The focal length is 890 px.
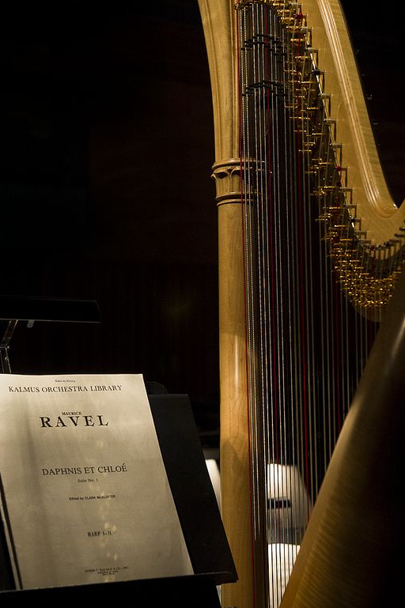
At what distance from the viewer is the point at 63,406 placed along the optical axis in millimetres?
1223

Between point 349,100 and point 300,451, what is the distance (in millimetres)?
719

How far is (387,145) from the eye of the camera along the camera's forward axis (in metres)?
4.58

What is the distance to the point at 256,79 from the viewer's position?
5.76ft

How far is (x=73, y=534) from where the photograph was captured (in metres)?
1.14

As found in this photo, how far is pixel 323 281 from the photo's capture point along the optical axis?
3.75m

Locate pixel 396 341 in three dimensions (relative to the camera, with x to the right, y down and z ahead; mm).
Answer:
(198, 39, 905)

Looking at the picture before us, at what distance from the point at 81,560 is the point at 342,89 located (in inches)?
31.9

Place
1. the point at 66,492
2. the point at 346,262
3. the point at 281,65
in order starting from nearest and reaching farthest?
the point at 66,492
the point at 346,262
the point at 281,65

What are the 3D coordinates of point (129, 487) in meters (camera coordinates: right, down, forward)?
(-0.10, 0.25, 1.21)

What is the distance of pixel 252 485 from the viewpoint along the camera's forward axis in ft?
5.85

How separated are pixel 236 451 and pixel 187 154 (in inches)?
102

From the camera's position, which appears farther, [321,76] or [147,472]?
[321,76]

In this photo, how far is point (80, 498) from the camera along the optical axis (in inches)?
45.9

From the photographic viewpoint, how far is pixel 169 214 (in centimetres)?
410

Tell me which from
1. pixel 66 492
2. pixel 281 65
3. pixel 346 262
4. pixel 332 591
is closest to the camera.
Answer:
pixel 332 591

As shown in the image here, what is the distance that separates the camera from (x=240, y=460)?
179cm

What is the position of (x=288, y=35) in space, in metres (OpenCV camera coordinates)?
(0.15, -0.47, 1.56)

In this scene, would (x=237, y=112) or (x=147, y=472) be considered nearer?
(x=147, y=472)

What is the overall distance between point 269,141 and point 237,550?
0.82 meters

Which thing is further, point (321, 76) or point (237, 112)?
point (237, 112)

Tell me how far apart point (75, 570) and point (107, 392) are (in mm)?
262

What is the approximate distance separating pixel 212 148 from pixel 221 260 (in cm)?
248
